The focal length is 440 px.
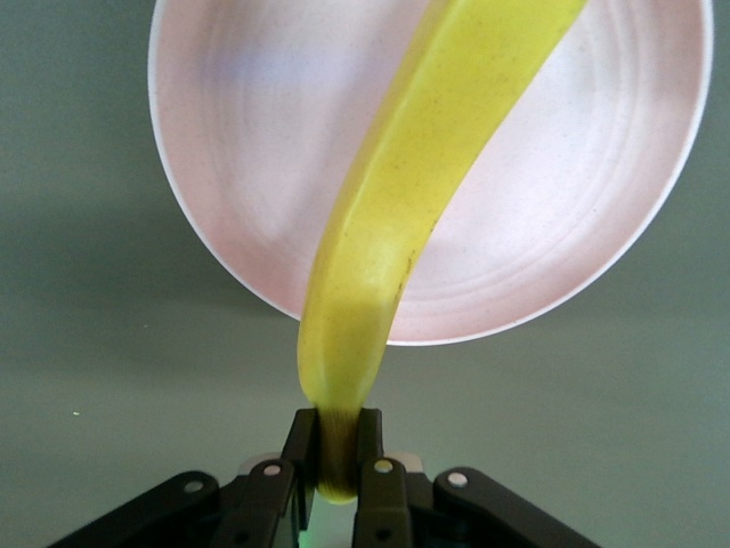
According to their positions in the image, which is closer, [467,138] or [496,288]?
[467,138]

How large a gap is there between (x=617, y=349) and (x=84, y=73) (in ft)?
0.972

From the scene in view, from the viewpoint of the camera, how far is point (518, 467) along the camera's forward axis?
0.324 metres

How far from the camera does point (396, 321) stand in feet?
0.735

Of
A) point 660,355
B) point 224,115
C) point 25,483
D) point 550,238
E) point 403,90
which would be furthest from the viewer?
point 25,483

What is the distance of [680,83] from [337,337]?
14.5 cm

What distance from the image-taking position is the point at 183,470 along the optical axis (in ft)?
1.163

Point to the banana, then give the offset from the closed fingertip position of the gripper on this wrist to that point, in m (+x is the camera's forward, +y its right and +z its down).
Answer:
(388, 246), offset (-0.031, 0.017, -0.069)

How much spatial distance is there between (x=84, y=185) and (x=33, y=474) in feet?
1.001

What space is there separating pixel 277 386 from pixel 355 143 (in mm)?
172

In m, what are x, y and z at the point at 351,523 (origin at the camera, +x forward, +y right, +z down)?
(0.392, -0.014, 0.221)

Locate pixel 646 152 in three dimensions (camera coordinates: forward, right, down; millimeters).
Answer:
(167, 106, -47)

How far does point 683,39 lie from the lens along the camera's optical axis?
5.60 inches

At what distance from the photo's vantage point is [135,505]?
4.05 inches

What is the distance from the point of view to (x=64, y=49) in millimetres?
175

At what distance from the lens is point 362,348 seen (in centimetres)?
14.2

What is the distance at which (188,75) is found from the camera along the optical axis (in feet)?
0.531

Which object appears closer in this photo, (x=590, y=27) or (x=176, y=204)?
(x=590, y=27)
